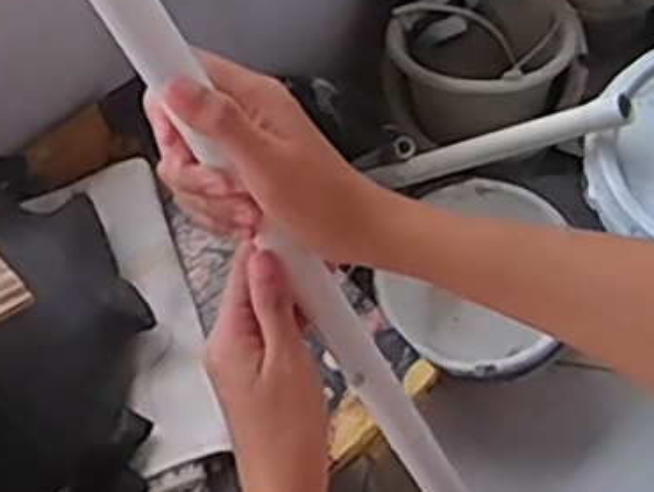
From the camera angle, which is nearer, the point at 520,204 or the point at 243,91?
the point at 243,91

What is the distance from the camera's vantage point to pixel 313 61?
54.95 inches

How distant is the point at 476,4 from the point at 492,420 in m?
0.554

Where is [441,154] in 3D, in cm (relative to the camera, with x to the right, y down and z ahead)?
(14.0, -11.1, 127.2)

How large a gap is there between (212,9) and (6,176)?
0.337 meters

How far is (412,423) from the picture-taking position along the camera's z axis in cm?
58.9

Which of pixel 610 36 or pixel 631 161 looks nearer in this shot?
pixel 631 161

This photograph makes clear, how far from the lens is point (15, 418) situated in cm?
97.7

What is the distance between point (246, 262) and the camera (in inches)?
19.12

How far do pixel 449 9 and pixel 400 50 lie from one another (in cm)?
10.5

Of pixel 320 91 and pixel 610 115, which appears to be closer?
pixel 610 115

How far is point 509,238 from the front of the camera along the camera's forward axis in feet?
1.442

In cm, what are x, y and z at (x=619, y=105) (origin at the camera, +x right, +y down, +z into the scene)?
(31.6, -15.1, 110.0)

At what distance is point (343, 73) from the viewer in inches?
55.79

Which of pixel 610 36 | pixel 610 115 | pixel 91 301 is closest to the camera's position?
pixel 91 301

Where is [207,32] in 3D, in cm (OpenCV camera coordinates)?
(-14.3, -25.6, 125.8)

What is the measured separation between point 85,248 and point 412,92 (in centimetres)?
56.4

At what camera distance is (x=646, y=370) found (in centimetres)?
43.6

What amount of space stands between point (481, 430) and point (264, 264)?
89.3cm

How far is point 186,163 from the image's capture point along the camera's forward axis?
0.449 meters

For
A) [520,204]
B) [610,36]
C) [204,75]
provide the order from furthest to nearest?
[610,36] → [520,204] → [204,75]

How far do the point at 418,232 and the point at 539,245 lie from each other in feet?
0.170

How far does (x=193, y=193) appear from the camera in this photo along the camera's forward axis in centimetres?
45.3
